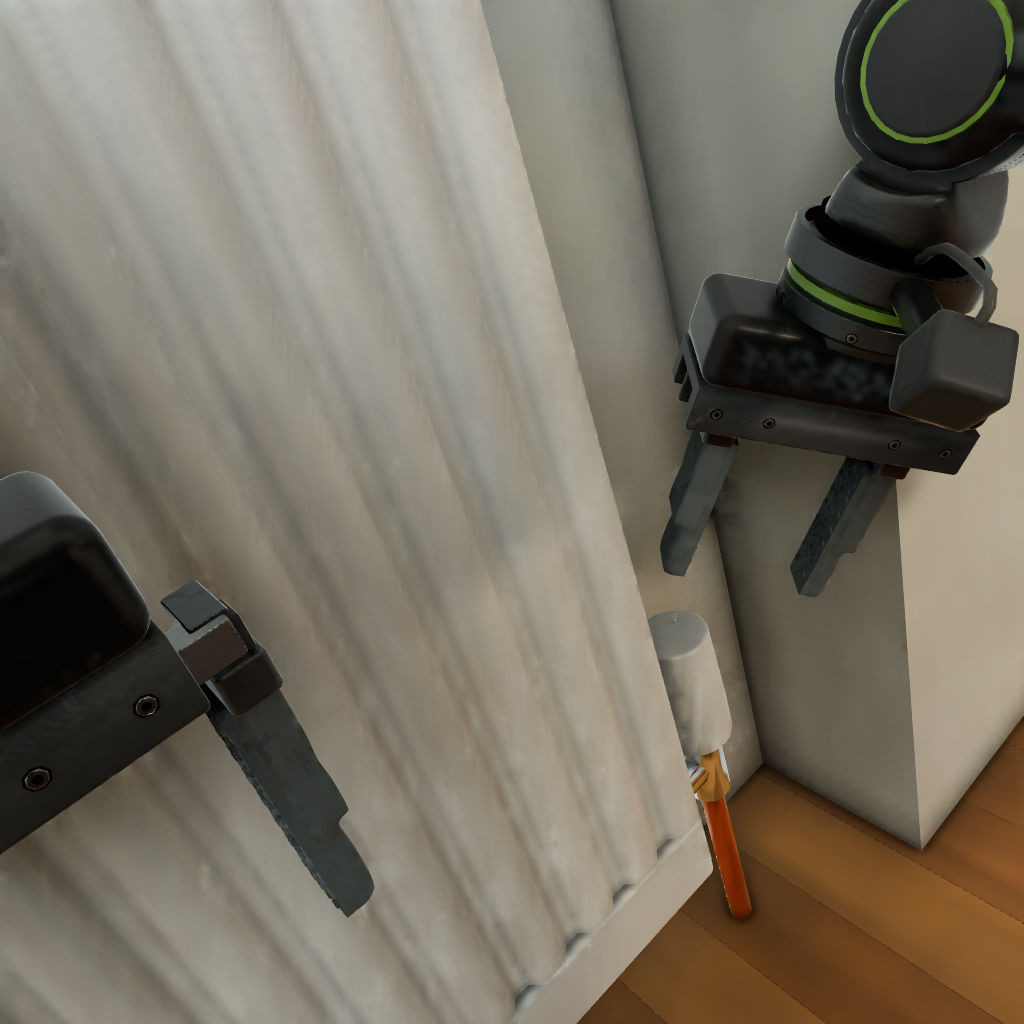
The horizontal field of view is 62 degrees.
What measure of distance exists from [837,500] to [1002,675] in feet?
1.08

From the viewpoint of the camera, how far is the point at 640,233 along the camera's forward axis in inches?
18.02

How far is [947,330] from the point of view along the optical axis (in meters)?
0.23

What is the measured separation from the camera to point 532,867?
1.248 feet

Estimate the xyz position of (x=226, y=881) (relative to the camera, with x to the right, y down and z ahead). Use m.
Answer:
(-0.095, 0.123, 0.283)

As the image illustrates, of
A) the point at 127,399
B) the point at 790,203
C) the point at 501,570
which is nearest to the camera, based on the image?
the point at 127,399

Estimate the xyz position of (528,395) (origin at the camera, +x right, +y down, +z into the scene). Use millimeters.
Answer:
(6, -43, 312)

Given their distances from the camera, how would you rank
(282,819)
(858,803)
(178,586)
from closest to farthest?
(282,819), (178,586), (858,803)

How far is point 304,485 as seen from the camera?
0.852ft

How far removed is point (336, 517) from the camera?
269mm

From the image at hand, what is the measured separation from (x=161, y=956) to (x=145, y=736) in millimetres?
160

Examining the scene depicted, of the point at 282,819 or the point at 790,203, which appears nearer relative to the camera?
the point at 282,819

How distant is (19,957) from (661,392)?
1.302 feet

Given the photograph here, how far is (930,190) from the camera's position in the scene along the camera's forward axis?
26.3 cm

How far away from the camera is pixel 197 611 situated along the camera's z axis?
17.9 cm

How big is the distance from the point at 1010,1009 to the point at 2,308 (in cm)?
60.3

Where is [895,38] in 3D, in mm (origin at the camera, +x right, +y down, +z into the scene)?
(111, -137, 245)

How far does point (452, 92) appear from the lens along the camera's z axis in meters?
0.26

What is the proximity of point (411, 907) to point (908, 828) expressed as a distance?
15.83 inches

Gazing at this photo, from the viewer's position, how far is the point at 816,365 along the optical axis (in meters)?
0.31

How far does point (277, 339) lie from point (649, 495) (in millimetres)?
313

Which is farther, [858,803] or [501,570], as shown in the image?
[858,803]

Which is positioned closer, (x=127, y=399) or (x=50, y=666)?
(x=50, y=666)
